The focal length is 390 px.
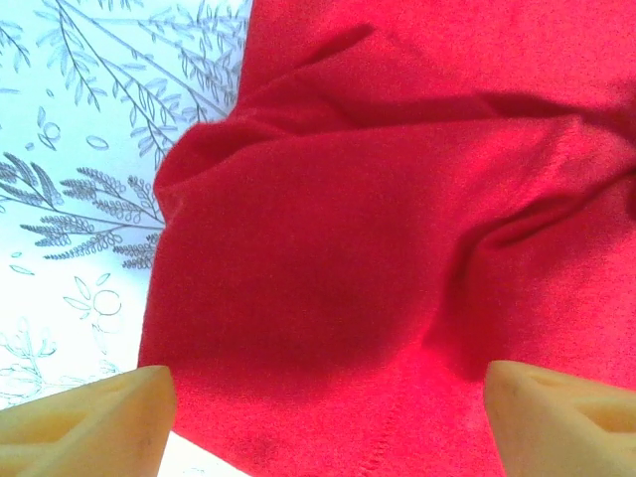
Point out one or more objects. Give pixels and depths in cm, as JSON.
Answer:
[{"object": "wrinkled red cloth", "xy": [378, 249], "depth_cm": 11.5}]

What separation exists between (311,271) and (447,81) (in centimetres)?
9.2

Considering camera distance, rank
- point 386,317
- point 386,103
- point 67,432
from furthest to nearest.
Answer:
point 386,103, point 386,317, point 67,432

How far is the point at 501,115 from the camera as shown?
151 mm

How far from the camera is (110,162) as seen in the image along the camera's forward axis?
14.6 cm

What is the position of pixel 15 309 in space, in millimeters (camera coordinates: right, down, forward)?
(-118, 27, 147)

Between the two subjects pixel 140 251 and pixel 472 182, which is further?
pixel 140 251

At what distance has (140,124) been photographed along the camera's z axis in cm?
14.6

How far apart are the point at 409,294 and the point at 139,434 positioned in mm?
77

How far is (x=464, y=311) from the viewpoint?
0.129 meters

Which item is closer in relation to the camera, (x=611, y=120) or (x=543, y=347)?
(x=543, y=347)

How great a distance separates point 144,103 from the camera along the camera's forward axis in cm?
14.5

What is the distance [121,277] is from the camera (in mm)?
150

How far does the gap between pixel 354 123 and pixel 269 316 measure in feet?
0.254

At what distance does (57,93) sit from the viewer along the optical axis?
0.142 m

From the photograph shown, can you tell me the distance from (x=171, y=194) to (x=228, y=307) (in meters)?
0.039

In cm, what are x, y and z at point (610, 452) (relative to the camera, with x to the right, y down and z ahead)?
(4.2, 3.1, 5.6)

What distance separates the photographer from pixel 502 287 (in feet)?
0.398
